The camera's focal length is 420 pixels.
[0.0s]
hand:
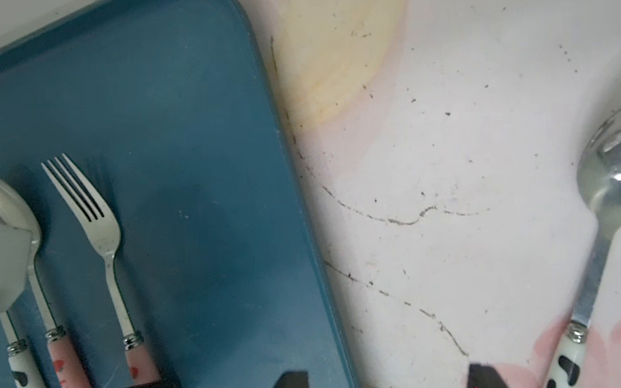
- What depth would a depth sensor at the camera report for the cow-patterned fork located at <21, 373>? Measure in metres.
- 0.29 metres
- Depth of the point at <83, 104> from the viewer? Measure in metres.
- 0.25 metres
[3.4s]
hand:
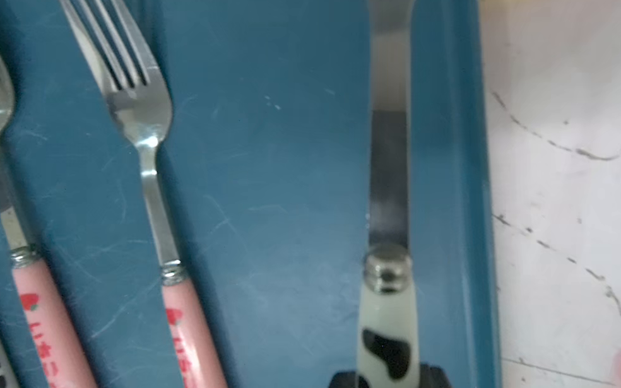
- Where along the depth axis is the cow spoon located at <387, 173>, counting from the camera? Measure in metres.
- 0.08 metres
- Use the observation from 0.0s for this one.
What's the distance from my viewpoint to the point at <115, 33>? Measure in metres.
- 0.23 metres
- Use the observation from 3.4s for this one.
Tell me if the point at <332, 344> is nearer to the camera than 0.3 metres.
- yes
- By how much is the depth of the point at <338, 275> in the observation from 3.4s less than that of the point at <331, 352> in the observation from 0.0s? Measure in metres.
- 0.05 metres
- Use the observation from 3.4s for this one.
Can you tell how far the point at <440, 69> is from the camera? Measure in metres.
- 0.13 metres
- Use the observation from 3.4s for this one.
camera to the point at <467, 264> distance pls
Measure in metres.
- 0.15 metres
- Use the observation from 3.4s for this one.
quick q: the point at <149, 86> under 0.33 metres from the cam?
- yes
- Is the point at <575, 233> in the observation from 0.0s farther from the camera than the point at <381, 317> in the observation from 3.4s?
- yes
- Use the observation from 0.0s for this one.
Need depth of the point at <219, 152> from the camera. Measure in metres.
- 0.22 metres
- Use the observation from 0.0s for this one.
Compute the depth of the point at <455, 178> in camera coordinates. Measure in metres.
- 0.18 metres
